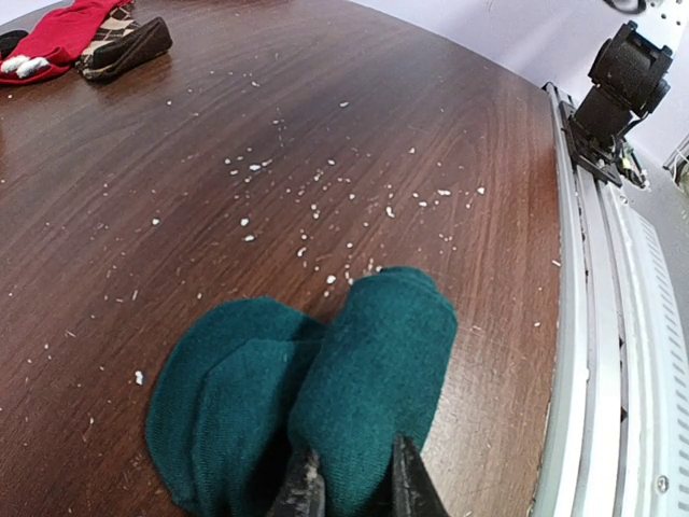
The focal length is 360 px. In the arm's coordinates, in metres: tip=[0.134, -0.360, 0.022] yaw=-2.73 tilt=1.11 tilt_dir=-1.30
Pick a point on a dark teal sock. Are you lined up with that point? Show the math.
Dark teal sock: at (366, 366)
Going straight down, the gripper lands at: (357, 454)
Offset right in the image ≈ -0.004 m
Offset up in the image ≈ 0.019 m
Image right, in the arm's axes = (cos(yaw), sin(yaw)) = (cos(-2.73), sin(-2.73)) = (-0.916, -0.400)
Image up, in the arm's axes = (-sin(yaw), cos(yaw)) = (0.400, -0.916)
Move = offset right * image right + offset up * image up = -0.004 * (-0.916, -0.400) + 0.019 * (0.400, -0.916) = (0.011, -0.016) m
New position = tip + move = (0.134, -0.360) + (0.011, -0.016) = (0.145, -0.376) m
Distance to move = sqrt(0.011^2 + (-0.016)^2) = 0.019 m
Lined up (within 0.02 m)? 0.019 < 0.02, so yes
